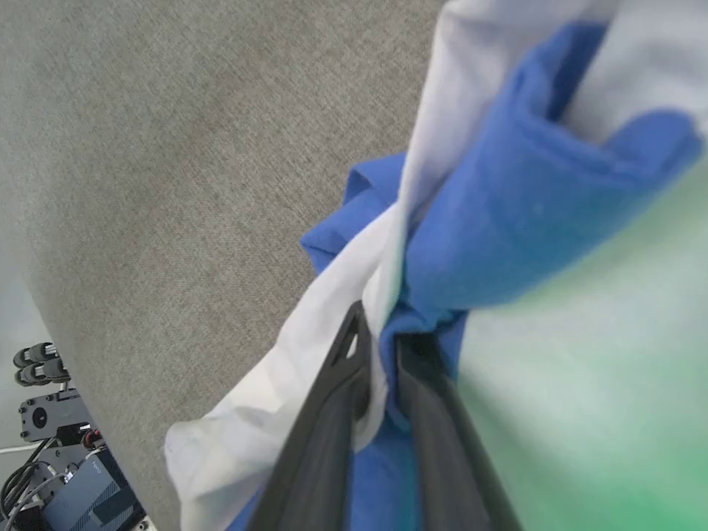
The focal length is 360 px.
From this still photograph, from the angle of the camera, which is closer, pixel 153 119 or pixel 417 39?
pixel 417 39

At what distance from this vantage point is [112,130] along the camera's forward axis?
17.1 centimetres

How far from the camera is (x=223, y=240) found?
14.9 cm

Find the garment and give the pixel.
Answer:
[549,184]

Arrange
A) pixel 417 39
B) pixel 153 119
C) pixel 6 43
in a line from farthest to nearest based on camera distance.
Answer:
1. pixel 6 43
2. pixel 153 119
3. pixel 417 39

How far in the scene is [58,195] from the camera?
0.19 meters

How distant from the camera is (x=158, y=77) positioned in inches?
6.33

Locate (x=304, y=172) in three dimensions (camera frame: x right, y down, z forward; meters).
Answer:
(-0.018, -0.034, 0.136)

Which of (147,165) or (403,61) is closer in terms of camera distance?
(403,61)

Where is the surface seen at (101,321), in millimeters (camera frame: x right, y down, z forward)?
(-119, 26, 180)

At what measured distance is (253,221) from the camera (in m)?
0.14

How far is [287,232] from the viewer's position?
0.14 meters

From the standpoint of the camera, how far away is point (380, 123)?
12.4 centimetres

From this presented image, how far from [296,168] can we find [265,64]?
43 mm

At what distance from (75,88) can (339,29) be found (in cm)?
13.8

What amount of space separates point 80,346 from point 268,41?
0.556 feet

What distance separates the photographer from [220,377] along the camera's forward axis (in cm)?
15.1

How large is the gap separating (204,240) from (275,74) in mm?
71
